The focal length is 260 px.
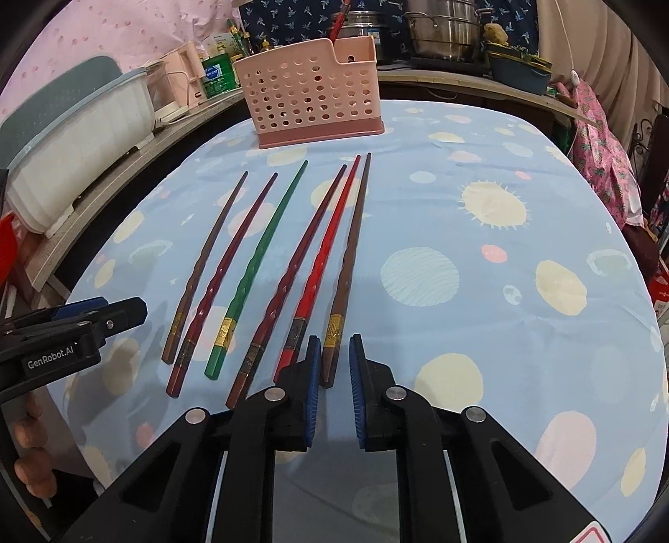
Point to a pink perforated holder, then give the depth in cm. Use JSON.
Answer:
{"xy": [311, 104], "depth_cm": 28.0}

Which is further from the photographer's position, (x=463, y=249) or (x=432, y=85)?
(x=432, y=85)

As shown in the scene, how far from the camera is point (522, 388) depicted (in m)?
0.099

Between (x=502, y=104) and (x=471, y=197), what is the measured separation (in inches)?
28.74

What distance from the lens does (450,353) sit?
0.121m

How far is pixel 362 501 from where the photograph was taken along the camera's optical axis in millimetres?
84

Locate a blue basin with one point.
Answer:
[519, 75]

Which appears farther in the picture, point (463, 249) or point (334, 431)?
point (463, 249)

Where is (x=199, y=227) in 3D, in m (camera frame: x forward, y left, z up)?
(0.234, 0.139, 0.054)

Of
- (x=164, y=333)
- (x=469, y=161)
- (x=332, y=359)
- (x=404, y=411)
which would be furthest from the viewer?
(x=469, y=161)

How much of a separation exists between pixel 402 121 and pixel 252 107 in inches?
8.75

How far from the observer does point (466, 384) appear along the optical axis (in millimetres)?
109

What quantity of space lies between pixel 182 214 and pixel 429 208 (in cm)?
26.6

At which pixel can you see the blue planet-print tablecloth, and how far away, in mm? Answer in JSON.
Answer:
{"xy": [480, 292], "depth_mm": 139}

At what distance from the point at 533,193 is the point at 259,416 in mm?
276

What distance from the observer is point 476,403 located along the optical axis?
102 mm

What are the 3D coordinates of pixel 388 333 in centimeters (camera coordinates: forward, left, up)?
(13.5, -2.8, -2.8)

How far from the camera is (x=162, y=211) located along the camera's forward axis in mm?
282

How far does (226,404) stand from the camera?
0.120 m

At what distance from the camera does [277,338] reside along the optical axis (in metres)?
0.143
